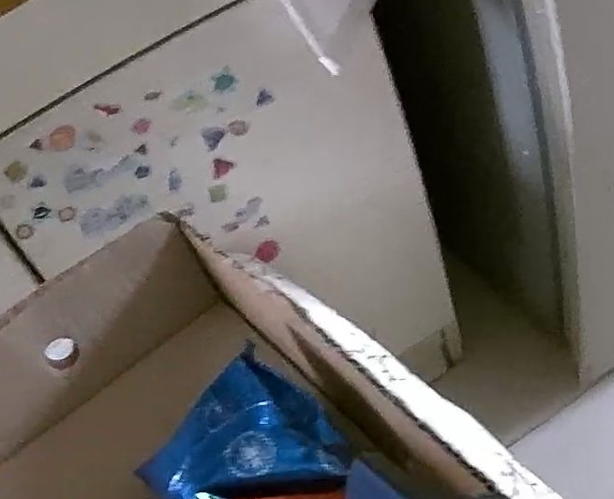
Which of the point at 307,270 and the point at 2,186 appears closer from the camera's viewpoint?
the point at 2,186

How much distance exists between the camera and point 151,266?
0.367m

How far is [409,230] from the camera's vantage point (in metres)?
0.517

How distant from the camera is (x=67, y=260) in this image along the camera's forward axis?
410 millimetres

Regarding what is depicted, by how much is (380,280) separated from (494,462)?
1.006 ft

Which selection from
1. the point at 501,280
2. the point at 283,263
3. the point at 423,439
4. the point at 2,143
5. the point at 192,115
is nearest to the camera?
the point at 423,439

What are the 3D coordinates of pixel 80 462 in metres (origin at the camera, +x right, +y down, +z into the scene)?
(-0.115, 0.111, 0.337)

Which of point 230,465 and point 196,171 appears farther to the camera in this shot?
point 196,171

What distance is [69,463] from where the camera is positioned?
340mm

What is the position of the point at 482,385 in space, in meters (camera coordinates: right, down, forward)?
(0.164, 0.120, 0.622)

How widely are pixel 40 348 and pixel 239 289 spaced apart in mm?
109

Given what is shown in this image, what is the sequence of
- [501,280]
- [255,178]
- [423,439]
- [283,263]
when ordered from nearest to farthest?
[423,439] < [255,178] < [283,263] < [501,280]

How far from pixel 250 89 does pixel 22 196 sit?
5.80 inches

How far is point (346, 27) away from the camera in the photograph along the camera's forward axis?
383mm

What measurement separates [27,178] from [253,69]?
145mm

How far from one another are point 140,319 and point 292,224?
137 mm

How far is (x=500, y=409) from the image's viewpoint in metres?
0.599

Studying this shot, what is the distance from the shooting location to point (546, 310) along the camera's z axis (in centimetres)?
60.4

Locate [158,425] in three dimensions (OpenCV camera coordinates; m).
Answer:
(-0.074, 0.089, 0.341)

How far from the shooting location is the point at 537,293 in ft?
1.982

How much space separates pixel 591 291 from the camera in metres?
0.501

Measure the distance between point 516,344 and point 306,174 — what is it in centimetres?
30.3

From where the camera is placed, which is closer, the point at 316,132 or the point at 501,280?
the point at 316,132
